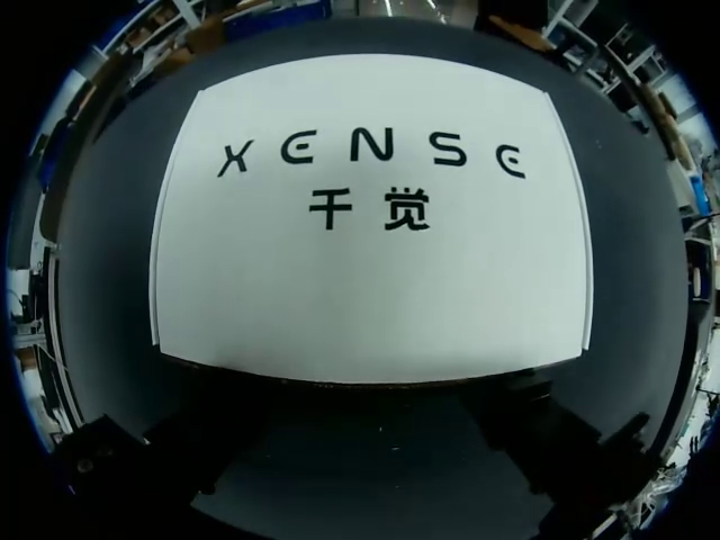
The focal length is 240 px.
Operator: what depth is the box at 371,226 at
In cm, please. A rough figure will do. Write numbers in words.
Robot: Eight centimetres
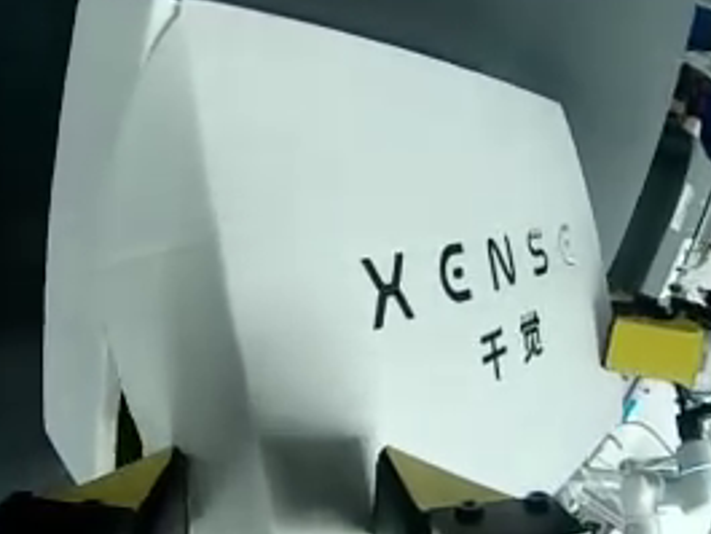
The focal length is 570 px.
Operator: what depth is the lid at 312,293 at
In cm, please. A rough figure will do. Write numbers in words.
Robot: Eleven centimetres
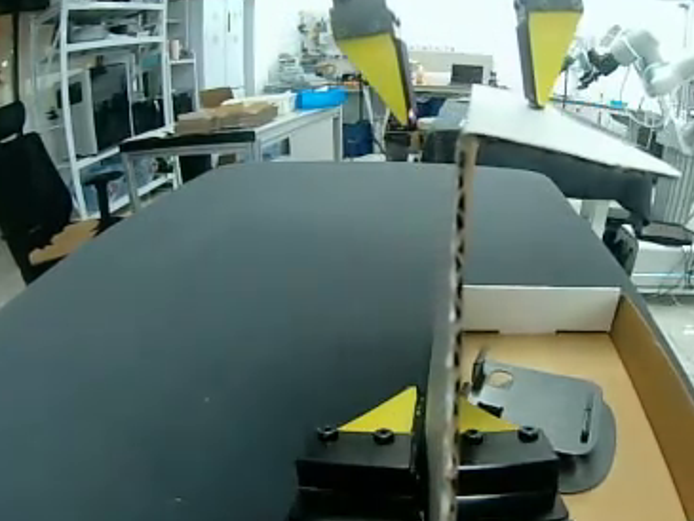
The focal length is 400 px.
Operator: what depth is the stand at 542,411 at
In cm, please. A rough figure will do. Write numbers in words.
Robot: Twenty centimetres
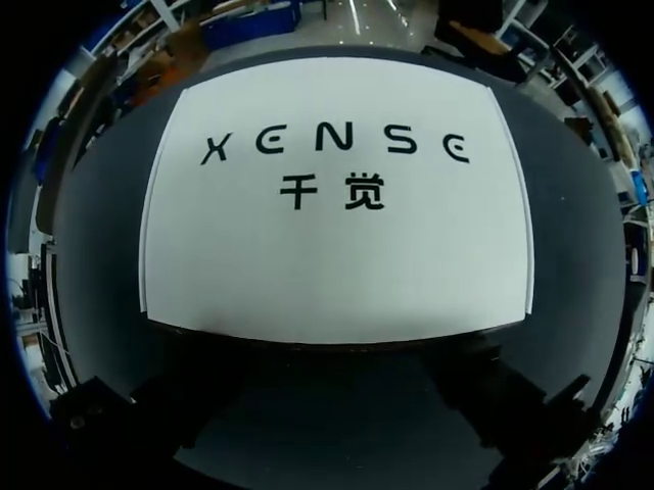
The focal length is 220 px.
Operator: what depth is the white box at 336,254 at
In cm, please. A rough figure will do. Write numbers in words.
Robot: Nine centimetres
